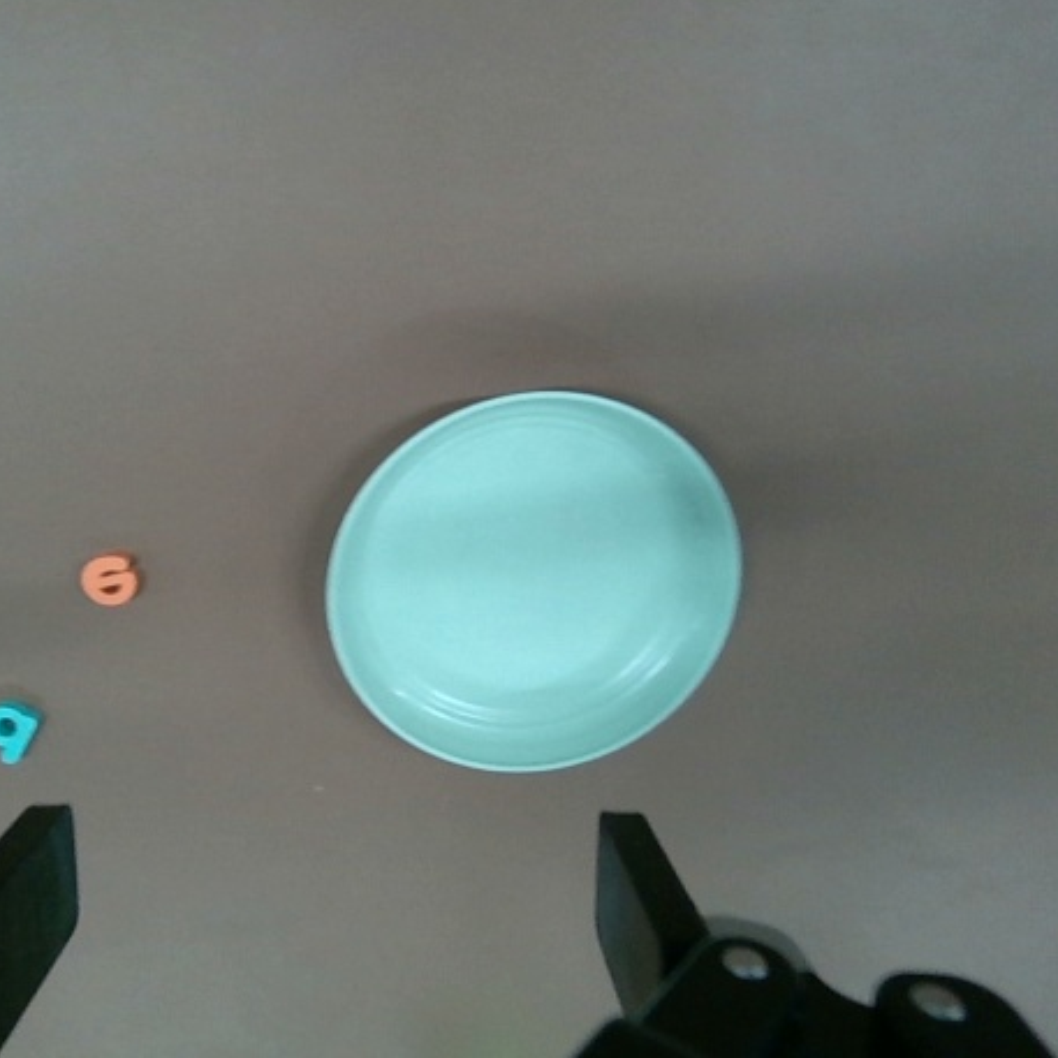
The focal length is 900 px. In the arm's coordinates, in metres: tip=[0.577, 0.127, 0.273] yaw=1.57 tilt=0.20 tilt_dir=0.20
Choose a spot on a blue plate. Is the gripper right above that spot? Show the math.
Blue plate: at (533, 572)
Going straight down, the gripper lands at: (351, 456)
Gap right in the picture ≈ 0.088 m
Gap up in the picture ≈ -0.061 m
Picture right, in the arm's axes = (cos(yaw), sin(yaw)) = (cos(1.57), sin(1.57)) = (0.001, 1.000)
Picture up, in the arm's axes = (-sin(yaw), cos(yaw)) = (-1.000, 0.001)
Move = gap right × picture right + gap up × picture up = 0.088 × (0.001, 1.000) + (-0.061) × (-1.000, 0.001) = (0.061, 0.088) m
Goal = tip + move = (0.577, 0.127) + (0.061, 0.088) = (0.638, 0.215) m
Length of the move = √(0.061² + 0.088²) = 0.107 m
Lined up (within 0.02 m)? 0.107 ≥ 0.02, so no
